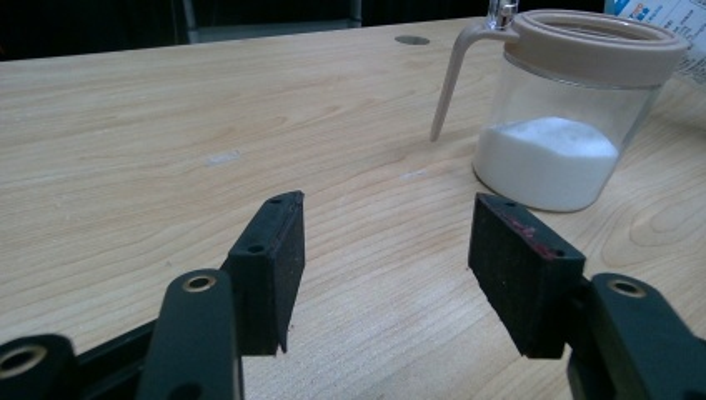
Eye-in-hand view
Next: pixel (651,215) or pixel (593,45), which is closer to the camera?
pixel (593,45)
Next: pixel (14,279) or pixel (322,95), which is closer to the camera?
pixel (14,279)
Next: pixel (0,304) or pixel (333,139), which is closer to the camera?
pixel (0,304)
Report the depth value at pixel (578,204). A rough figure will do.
0.21 m
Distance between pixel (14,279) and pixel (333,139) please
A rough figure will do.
0.19 m
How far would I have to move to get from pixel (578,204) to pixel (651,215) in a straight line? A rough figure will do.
0.05 m
